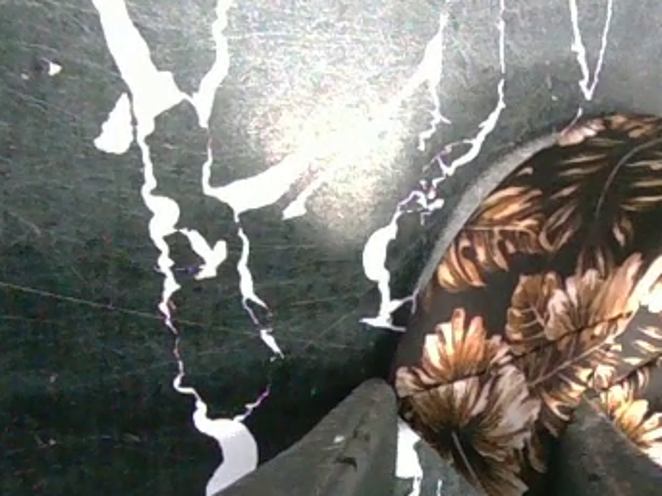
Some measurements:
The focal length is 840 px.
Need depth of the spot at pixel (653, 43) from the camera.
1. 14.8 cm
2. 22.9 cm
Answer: 1
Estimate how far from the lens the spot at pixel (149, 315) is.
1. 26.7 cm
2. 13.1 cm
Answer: 2
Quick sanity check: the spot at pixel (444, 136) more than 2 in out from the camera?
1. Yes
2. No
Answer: 1
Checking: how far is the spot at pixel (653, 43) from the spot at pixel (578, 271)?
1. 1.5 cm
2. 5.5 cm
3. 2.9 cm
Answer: 2
